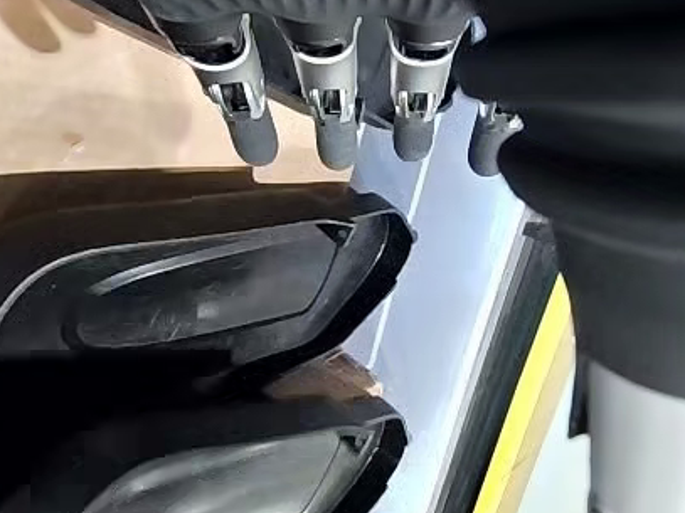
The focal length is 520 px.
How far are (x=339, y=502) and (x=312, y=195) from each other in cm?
21.8

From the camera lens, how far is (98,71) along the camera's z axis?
241mm

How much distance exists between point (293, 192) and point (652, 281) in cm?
30.1

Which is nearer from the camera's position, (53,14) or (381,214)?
(53,14)

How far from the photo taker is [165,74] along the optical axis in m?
0.264

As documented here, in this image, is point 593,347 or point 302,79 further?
point 302,79

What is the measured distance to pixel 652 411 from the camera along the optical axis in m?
0.060

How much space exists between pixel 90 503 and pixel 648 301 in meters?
0.222

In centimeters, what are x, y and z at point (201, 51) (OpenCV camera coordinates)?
(-3.3, -4.9, 12.8)

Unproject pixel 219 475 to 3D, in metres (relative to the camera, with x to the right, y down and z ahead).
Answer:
(-0.063, 0.112, 0.270)

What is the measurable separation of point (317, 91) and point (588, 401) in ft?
0.406

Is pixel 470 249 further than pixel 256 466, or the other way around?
pixel 470 249

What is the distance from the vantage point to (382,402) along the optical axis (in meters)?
0.364

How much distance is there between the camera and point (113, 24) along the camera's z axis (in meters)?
0.235

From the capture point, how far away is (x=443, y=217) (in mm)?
434

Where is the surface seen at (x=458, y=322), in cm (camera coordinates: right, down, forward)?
(9.6, 5.4, 42.7)

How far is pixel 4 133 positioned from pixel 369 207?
218mm

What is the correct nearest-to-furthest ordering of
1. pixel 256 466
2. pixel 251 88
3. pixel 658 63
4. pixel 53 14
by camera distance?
1. pixel 658 63
2. pixel 251 88
3. pixel 53 14
4. pixel 256 466

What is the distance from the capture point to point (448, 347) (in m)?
0.432

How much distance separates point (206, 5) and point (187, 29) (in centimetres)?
2.0

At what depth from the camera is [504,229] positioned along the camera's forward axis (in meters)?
0.405

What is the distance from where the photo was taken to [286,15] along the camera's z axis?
0.096 metres

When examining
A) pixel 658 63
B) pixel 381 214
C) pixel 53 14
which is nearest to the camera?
pixel 658 63
